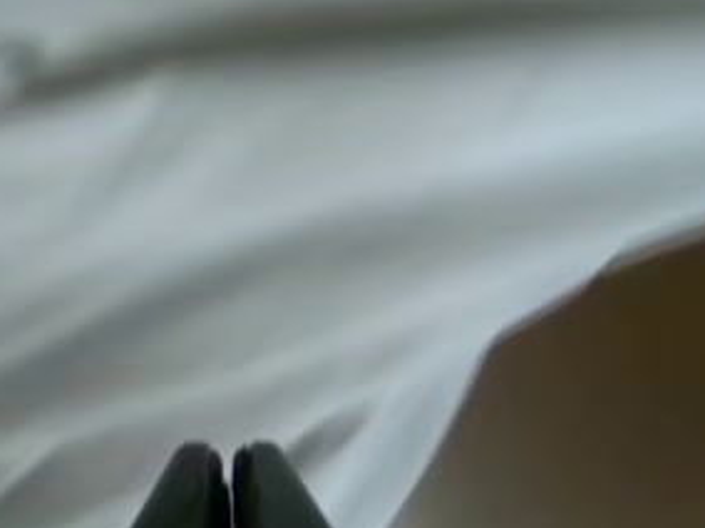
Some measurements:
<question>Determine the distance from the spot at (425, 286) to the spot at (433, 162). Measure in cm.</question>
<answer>4.2 cm</answer>
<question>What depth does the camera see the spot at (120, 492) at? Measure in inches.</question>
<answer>11.1 in</answer>
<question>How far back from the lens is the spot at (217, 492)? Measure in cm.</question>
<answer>8.5 cm</answer>
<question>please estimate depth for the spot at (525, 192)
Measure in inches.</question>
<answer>11.0 in</answer>
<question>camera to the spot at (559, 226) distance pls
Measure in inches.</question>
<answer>11.2 in</answer>
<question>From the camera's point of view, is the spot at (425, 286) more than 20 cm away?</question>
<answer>yes</answer>
